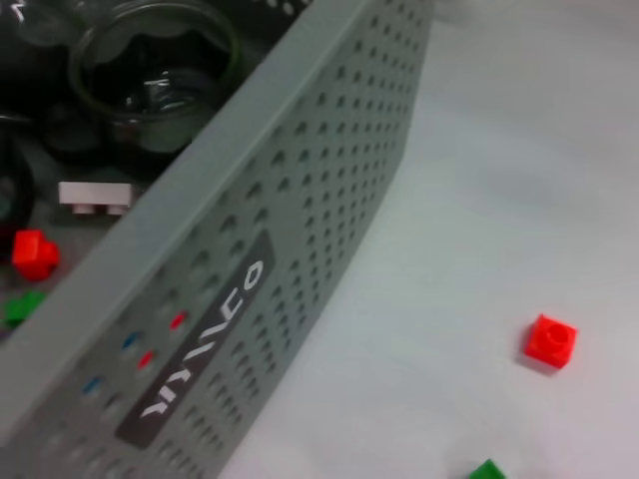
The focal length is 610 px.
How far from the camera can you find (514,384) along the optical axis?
9.58 inches

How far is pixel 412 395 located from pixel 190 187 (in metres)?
0.168

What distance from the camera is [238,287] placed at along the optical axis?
14.9cm

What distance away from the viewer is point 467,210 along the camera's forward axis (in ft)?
0.933

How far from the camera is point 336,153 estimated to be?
0.175 m

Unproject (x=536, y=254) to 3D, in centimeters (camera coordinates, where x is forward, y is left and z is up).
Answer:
(27.2, -9.9, -0.5)

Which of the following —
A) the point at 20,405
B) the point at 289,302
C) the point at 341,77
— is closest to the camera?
the point at 20,405

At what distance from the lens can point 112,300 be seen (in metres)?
0.091

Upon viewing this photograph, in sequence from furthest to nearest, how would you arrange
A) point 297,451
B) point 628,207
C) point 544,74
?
point 544,74
point 628,207
point 297,451

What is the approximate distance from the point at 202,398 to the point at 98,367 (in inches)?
2.20

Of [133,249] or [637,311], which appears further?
[637,311]

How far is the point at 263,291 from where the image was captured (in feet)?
0.546

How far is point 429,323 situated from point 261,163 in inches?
5.89

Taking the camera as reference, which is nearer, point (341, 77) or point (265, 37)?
point (341, 77)

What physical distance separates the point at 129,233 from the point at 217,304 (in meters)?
0.049

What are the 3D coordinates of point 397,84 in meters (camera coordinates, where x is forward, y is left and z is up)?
(0.210, -0.029, 0.055)

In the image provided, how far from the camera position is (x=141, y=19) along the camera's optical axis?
29.1 centimetres

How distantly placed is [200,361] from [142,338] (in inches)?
1.27

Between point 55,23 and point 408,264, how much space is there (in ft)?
0.626

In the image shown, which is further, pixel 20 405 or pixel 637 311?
pixel 637 311

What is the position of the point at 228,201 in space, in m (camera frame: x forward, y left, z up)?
(0.124, 0.017, 0.009)

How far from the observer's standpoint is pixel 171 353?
0.133 meters

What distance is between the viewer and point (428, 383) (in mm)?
244
